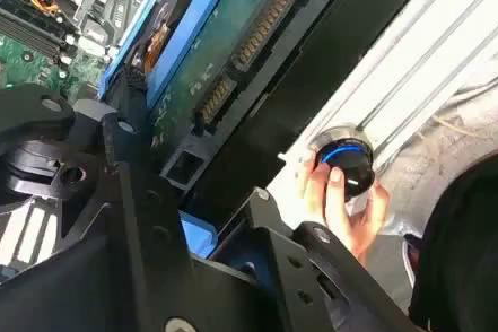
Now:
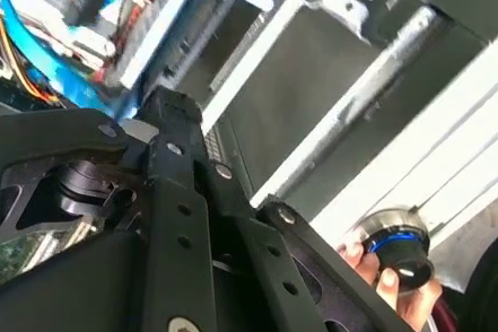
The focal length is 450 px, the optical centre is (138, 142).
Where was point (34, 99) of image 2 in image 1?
[35, 10]
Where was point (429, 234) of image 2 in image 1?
[374, 150]
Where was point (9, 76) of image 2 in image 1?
out of view
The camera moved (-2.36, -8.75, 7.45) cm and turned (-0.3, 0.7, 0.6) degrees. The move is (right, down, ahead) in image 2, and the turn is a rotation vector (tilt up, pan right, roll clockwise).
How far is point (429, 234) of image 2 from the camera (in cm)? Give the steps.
Match in image 1: (374, 150)
Lens distortion: small
With the camera's turn undone = (374, 150) rotated by (0.3, -0.7, -0.6) degrees = (367, 145)
Parallax in y = 145 - 234 = -89 px
Pixels from centre = 145 - 142 = 3 px
Depth = (focal length * move down - pixels from centre * move ahead) / parallax = (450 * (-8.75) - 3 * 7.45) / (-89) = (-3937.5 - 22.35) / (-89) = -3959.85 / (-89) = 44.5 cm
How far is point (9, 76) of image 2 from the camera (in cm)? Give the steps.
Match in image 1: out of view, so can't triangulate
Depth ~ 31.4 cm
